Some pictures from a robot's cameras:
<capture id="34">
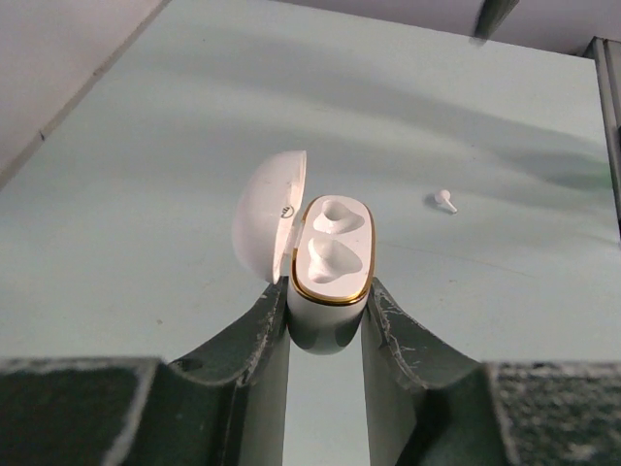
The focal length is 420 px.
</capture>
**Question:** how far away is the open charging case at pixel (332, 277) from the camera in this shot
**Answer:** I'd say 11.3 centimeters.

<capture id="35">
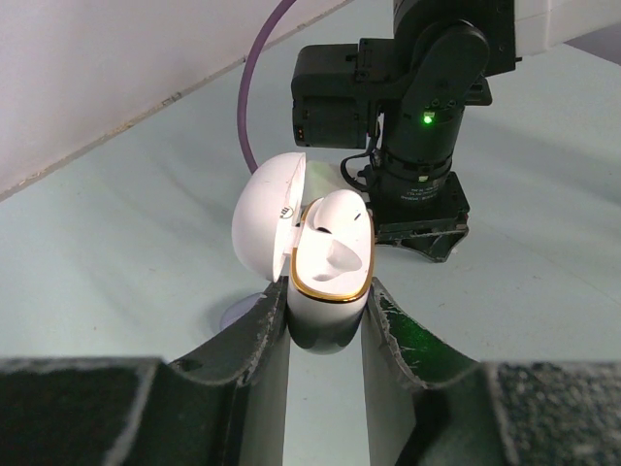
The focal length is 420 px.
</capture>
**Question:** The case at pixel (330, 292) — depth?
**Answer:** Roughly 10.7 centimeters.

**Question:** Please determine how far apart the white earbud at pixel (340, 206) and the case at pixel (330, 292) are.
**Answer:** About 3.1 centimeters.

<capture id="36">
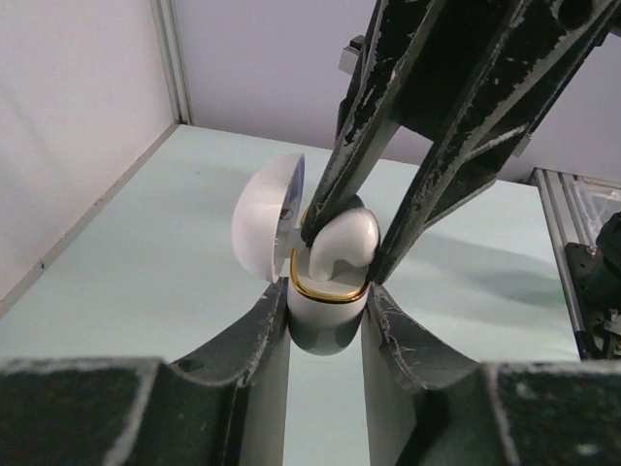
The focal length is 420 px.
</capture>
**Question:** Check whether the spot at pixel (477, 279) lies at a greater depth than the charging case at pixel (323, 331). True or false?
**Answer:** true

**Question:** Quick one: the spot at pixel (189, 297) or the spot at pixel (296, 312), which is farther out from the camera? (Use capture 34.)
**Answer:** The farther one is the spot at pixel (189, 297).

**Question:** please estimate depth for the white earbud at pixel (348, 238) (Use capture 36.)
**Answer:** About 10.8 centimeters from the camera.

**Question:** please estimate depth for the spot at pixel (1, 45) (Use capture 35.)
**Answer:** 45.0 centimeters or so.

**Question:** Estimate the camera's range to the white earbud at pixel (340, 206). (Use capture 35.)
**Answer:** Roughly 12.8 centimeters from the viewpoint.

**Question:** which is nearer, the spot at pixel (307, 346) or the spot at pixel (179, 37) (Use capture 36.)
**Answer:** Going with the spot at pixel (307, 346).

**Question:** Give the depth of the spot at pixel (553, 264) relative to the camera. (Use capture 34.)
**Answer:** Maybe 43.7 centimeters.

